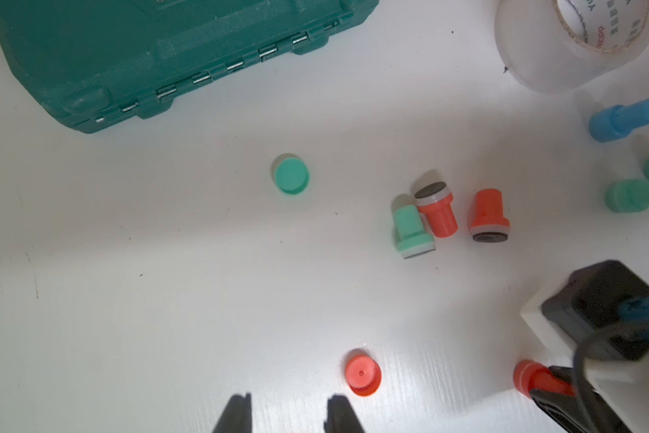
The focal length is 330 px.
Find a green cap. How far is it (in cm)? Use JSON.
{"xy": [289, 174], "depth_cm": 25.0}
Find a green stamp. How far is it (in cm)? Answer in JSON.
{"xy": [413, 228], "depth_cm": 24.5}
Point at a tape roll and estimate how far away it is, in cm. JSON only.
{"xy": [579, 8], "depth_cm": 28.2}
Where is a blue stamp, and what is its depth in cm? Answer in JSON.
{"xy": [623, 117], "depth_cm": 26.1}
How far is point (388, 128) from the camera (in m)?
0.265
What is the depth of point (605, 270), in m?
0.161
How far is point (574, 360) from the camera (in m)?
0.162
